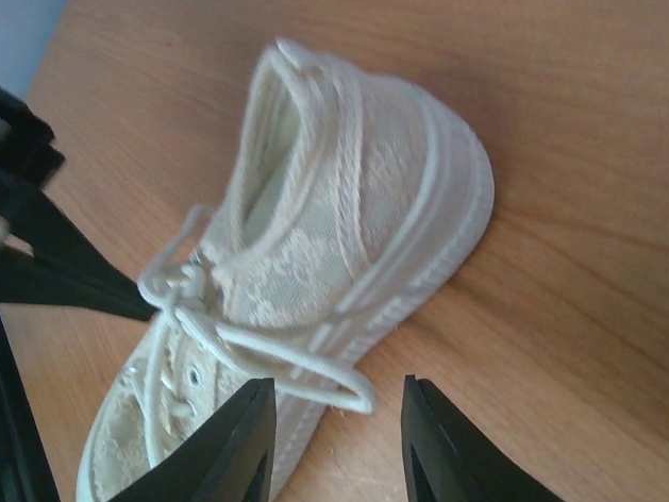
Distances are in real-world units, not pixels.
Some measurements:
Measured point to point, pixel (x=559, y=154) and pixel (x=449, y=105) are 5 cm apart.
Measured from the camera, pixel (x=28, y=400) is 37 cm away.
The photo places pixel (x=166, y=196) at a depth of 30 cm.
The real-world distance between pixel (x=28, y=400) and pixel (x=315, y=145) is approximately 40 cm.
